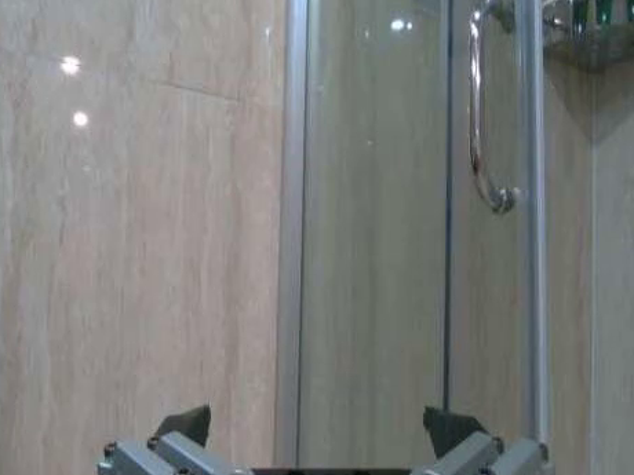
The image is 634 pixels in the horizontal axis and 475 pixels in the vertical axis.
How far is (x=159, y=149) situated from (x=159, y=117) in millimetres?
39

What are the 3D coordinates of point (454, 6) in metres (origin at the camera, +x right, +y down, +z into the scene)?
(0.141, -0.180, 0.481)

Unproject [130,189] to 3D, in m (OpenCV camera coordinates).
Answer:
(-0.298, -0.058, 0.699)

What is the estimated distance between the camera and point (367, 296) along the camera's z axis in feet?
1.90

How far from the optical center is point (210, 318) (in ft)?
2.43

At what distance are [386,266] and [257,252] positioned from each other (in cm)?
28.5

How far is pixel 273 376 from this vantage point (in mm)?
781

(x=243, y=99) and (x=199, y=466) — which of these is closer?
(x=199, y=466)

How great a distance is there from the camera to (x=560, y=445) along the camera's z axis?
1085 mm

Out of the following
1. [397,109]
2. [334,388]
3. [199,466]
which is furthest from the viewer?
[334,388]

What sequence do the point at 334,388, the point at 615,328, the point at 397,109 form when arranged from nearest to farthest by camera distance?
the point at 397,109 → the point at 334,388 → the point at 615,328

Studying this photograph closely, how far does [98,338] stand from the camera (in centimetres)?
66.4

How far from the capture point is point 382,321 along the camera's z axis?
1.848ft

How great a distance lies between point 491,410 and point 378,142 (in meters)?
0.28

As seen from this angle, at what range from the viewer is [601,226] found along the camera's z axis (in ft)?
3.85

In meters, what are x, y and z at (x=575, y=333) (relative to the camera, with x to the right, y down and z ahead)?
(0.644, 0.182, 1.138)

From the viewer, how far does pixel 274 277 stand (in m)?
0.80

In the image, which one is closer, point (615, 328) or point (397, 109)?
point (397, 109)

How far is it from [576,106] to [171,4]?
1015 mm

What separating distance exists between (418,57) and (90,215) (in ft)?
1.65

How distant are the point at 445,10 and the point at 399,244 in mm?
200

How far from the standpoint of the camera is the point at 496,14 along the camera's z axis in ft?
1.47

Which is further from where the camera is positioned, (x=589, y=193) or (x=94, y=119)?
(x=589, y=193)
